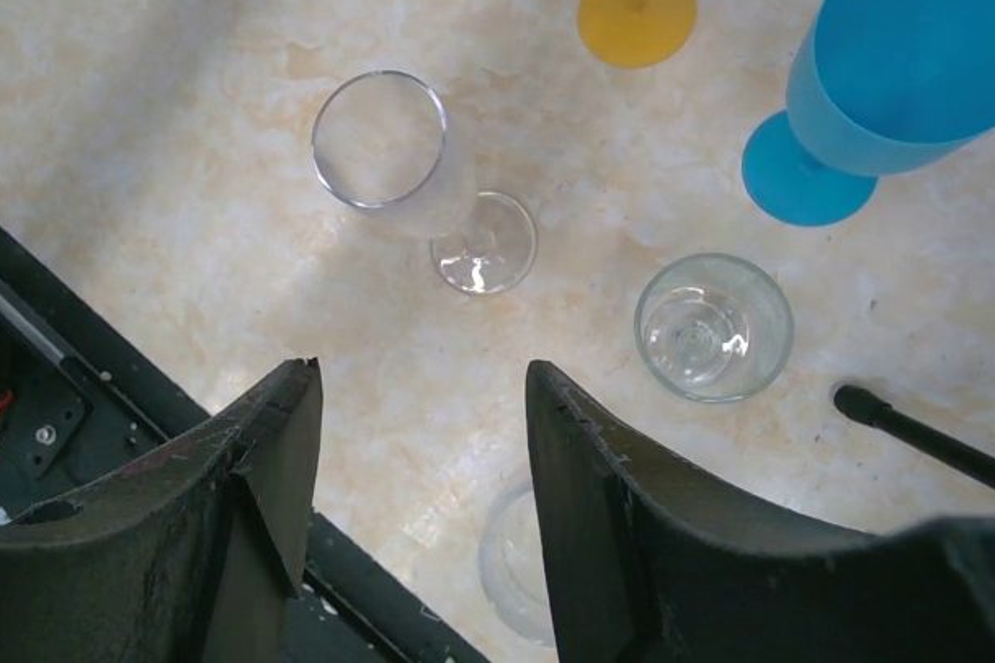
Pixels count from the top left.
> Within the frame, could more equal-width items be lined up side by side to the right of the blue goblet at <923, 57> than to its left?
no
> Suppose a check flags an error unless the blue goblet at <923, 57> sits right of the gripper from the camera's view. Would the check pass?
yes
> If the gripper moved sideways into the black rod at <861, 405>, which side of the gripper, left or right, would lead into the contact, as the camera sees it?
right
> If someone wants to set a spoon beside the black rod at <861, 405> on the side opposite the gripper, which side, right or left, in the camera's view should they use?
right
